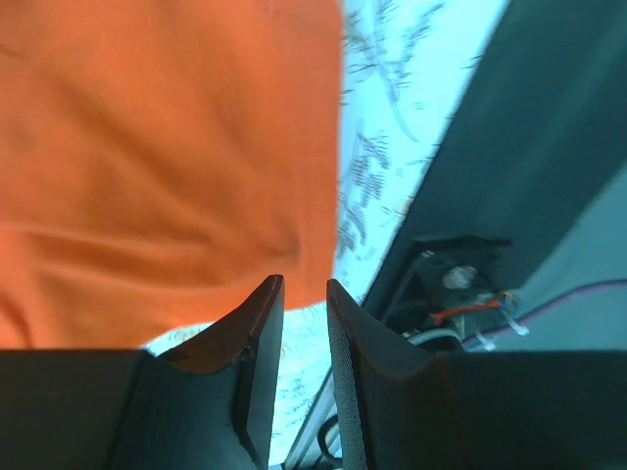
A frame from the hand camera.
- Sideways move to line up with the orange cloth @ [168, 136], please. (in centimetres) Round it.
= left: 4
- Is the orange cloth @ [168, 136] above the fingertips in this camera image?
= yes
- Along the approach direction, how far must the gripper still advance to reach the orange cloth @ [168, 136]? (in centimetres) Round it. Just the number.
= 2
